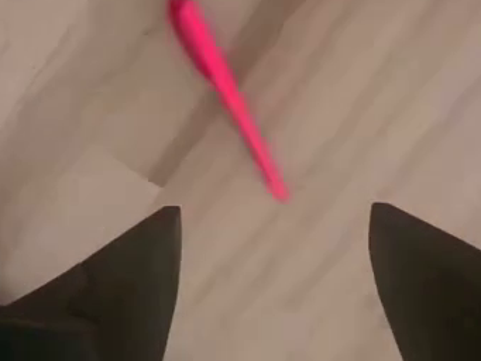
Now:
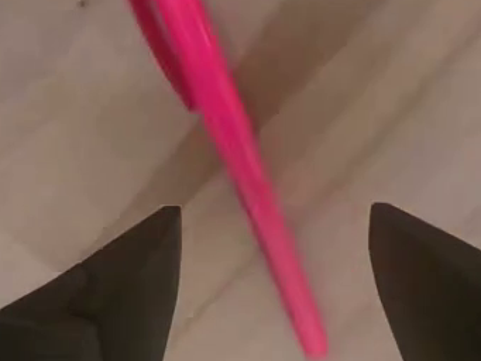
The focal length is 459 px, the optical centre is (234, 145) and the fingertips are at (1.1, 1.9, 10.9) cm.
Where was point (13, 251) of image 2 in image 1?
[114, 164]
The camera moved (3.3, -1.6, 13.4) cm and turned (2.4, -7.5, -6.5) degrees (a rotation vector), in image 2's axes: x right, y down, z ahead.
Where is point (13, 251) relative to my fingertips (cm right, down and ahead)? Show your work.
In image 1: (114, 164)
Lens distortion: small
With the camera's turn undone = (114, 164) rotated by (-2.4, 7.5, 6.5) degrees = (174, 173)
Parallax in x = 174 - 13 = 161 px
Pixels from centre = 174 - 234 = -60 px
Depth = (focal length × move right - pixels from centre × move ahead) / parallax = (459 × 3.3 - (-60) × 13.4) / 161 = (1514.7 - (-804)) / 161 = 2318.7 / 161 = 14.4 cm
Right of the camera = (x - centre x) × depth / focal length = (13 - 234) × 14.4 / 459 = -6.9 cm
Down from the camera = (y - centre y) × depth / focal length = (251 - 145) × 14.4 / 459 = 3.3 cm
Offset = (right, down, depth) - fingertips = (-6.9, 3.3, 14.4) - (1.1, 1.9, 10.9) = (-8.0, 1.4, 3.5) cm
Between the fingers? no
